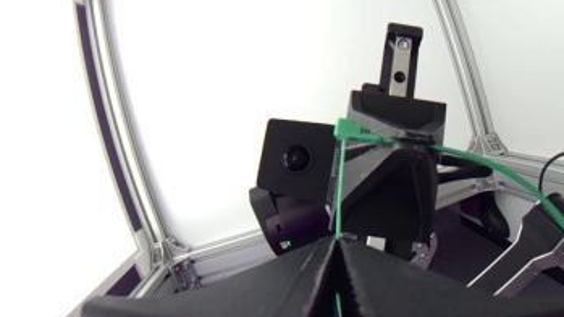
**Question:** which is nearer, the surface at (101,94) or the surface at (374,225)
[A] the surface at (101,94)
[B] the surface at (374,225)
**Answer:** B

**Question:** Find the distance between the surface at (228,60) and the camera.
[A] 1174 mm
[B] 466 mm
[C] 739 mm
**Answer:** C

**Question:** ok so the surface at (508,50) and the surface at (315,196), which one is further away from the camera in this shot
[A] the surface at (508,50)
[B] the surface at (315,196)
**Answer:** A

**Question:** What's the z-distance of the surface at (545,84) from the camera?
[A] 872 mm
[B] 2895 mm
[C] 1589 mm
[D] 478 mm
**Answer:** D

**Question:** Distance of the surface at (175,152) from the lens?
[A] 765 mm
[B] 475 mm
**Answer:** A

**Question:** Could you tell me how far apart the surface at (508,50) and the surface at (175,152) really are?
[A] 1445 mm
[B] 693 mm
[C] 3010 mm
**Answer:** B

